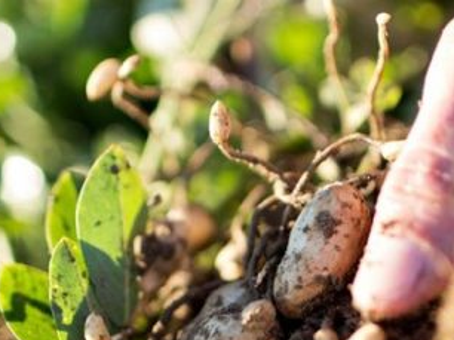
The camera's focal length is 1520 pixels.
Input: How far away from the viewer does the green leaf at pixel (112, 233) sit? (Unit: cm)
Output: 38.4 cm.
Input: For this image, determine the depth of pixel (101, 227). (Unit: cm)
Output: 38.3 cm.
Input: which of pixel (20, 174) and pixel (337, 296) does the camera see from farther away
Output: Pixel (20, 174).
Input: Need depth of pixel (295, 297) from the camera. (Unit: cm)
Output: 35.6 cm.
